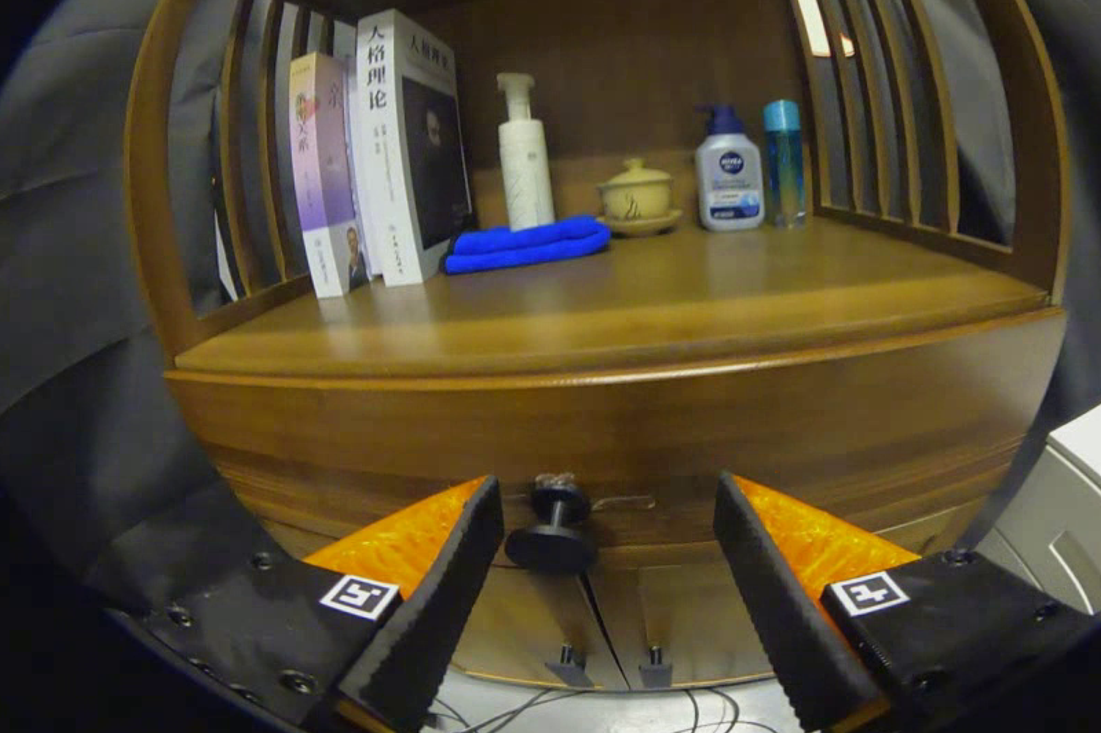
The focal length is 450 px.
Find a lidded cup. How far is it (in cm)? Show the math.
Pixel: (636, 193)
Endpoints: (600, 201), (673, 194)
Size in the image = sqrt((673 - 600)^2 + (201 - 194)^2) = 73 px
True size ≈ 6.7 cm
Depth = focal length * true size / size in the image = 450 * 6.7 / 73 = 41.3 cm
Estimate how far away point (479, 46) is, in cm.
42.5
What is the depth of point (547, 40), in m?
0.426
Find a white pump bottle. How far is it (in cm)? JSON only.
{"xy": [522, 154], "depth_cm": 37.3}
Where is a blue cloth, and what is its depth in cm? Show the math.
Pixel: (523, 239)
Endpoints: (449, 255), (610, 233)
Size in the image = sqrt((610 - 449)^2 + (255 - 233)^2) = 162 px
True size ≈ 12.8 cm
Depth = focal length * true size / size in the image = 450 * 12.8 / 162 = 35.6 cm
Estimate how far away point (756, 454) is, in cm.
17.4
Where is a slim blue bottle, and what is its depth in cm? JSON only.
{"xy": [785, 162], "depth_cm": 38.7}
